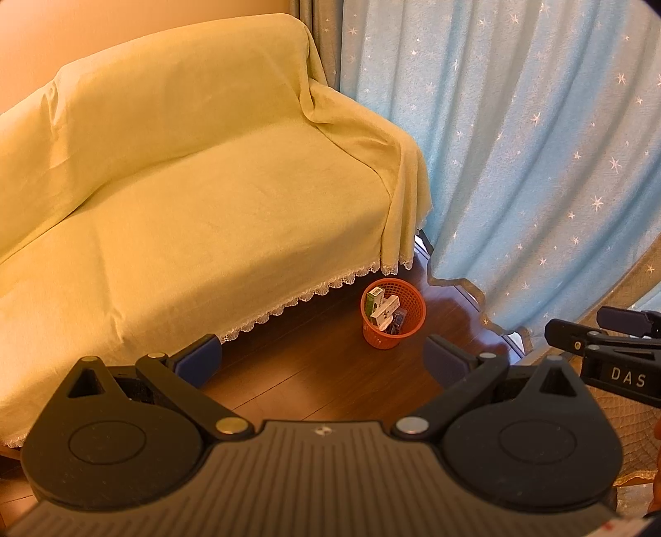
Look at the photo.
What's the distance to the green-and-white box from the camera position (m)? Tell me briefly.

Looks like 0.948m.

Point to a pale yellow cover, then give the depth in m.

186,198, 0.750m

